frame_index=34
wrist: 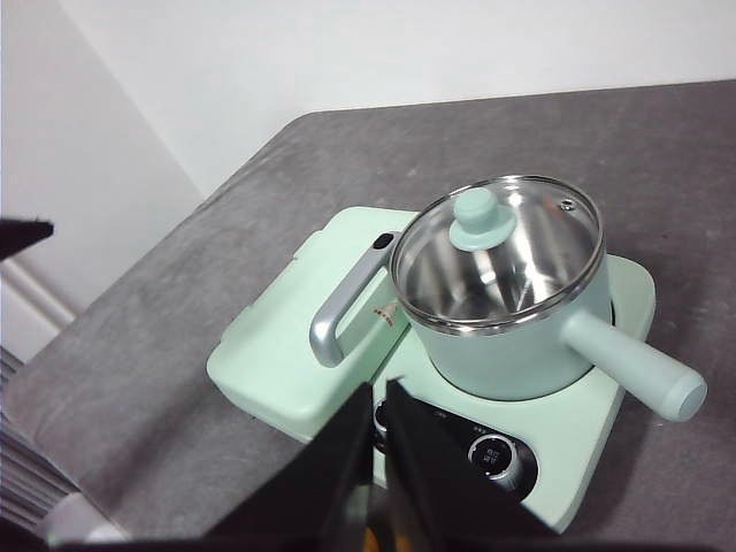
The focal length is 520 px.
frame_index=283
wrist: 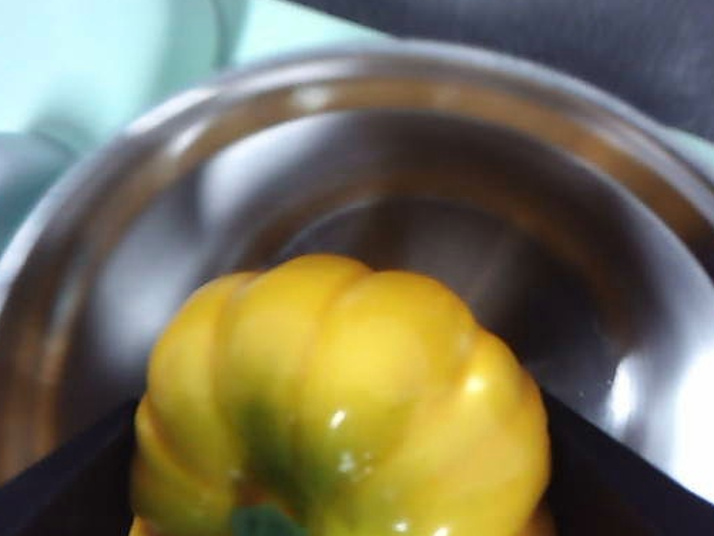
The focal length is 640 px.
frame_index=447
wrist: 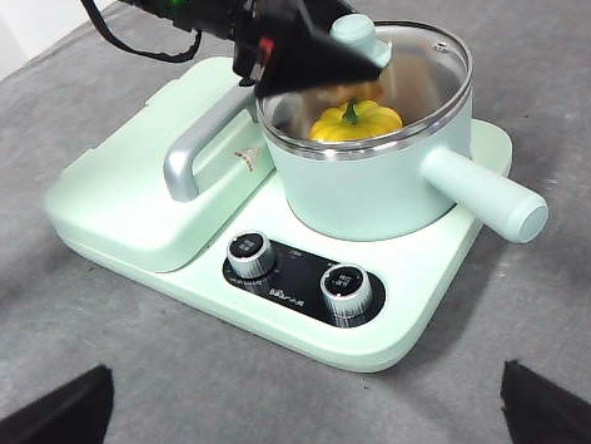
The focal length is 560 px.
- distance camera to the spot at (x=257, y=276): 0.417 m.
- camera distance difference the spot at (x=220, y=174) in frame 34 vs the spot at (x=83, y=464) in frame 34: 0.924 m.
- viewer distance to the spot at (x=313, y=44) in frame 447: 0.381 m.
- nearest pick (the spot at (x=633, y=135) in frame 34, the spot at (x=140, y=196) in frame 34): The spot at (x=633, y=135) in frame 34.
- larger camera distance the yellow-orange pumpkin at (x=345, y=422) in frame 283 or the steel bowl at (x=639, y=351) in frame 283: The steel bowl.
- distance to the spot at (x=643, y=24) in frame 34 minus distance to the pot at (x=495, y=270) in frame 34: 0.292 m.
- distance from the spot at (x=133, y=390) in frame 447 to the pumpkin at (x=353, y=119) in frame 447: 0.273 m.
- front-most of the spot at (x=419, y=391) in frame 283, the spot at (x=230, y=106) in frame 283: The spot at (x=419, y=391) in frame 283.
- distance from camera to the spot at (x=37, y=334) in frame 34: 1.387 m.
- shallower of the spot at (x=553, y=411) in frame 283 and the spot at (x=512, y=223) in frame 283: The spot at (x=553, y=411) in frame 283.
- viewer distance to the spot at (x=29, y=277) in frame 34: 1.354 m.
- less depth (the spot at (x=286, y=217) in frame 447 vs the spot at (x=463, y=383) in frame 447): The spot at (x=463, y=383) in frame 447.
